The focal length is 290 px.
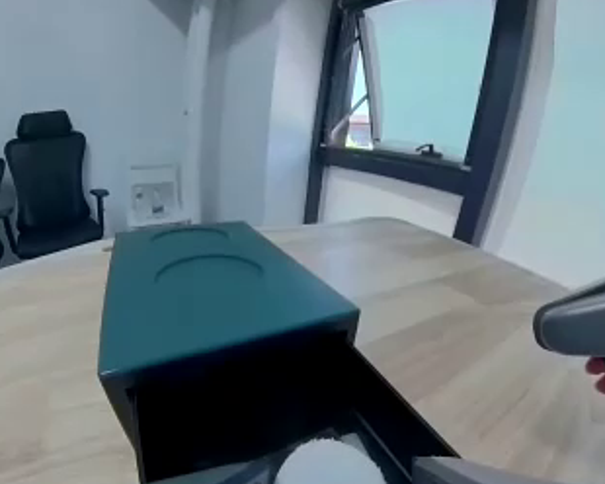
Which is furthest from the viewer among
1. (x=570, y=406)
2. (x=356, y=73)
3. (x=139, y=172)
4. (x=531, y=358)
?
(x=139, y=172)

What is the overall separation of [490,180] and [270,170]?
1033mm

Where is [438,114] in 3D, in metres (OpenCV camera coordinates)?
(0.606, -0.626, 1.302)

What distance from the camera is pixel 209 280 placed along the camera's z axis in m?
0.218

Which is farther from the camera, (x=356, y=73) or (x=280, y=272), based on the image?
(x=356, y=73)

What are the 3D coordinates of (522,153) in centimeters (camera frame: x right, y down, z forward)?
(71.4, -34.1, 85.1)

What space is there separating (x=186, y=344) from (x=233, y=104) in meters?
1.999

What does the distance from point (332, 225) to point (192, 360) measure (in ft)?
1.966

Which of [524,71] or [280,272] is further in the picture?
[524,71]

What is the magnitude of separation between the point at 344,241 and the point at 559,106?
0.859 meters

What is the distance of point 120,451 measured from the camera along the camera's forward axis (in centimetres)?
14.0

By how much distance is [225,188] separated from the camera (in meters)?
2.102

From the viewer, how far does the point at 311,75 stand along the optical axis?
1496mm

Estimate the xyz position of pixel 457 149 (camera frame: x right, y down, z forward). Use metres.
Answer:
(0.688, -0.456, 1.264)

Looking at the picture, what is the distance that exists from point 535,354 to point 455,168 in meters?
0.859

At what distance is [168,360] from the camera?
133mm

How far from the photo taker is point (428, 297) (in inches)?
14.46

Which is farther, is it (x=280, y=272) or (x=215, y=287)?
(x=280, y=272)

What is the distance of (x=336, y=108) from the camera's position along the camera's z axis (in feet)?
5.142

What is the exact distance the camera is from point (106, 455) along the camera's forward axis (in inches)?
5.34

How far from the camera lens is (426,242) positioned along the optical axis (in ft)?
2.134

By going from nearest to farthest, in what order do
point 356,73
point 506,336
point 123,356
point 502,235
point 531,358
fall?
1. point 123,356
2. point 531,358
3. point 506,336
4. point 502,235
5. point 356,73

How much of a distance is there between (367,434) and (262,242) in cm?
20.6
